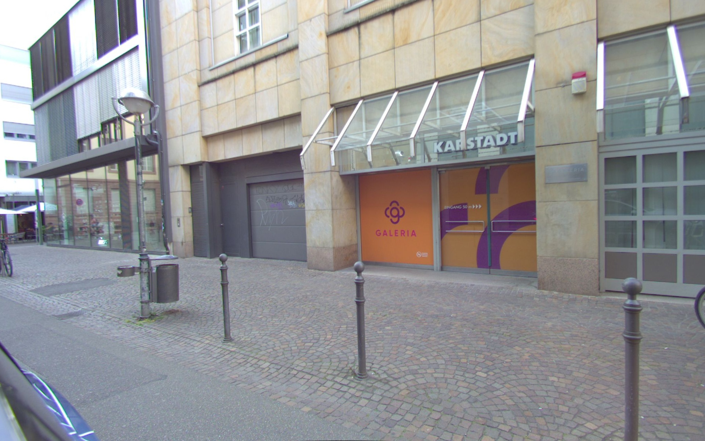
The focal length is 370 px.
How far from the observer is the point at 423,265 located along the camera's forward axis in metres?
8.51

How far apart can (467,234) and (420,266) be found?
1.29 metres

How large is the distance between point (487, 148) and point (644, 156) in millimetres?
2335

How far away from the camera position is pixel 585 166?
18.8 feet

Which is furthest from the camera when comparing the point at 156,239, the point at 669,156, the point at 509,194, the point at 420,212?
the point at 156,239

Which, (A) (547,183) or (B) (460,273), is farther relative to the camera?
(B) (460,273)

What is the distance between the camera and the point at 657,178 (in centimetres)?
556

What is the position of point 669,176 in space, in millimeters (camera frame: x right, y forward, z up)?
(4840, 5502, 622)

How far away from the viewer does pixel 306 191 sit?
10.2 metres

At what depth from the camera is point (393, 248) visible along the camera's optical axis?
351 inches

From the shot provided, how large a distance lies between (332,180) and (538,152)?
14.3ft

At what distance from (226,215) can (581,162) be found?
998 cm

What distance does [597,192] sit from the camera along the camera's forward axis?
562 cm

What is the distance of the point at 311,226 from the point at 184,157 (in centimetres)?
589

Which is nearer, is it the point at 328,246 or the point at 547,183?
the point at 547,183

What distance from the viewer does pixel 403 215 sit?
8743 mm

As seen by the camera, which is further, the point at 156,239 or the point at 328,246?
the point at 156,239

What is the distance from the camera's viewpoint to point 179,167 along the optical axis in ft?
40.6

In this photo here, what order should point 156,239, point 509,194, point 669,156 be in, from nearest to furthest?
point 669,156 < point 509,194 < point 156,239

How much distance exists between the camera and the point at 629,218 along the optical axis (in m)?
5.69

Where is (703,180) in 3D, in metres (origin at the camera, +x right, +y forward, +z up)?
(5.05, 5.20, 0.53)

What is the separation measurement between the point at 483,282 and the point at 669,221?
2.92 metres

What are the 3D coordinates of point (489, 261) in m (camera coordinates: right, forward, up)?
(2.97, 7.64, -0.85)
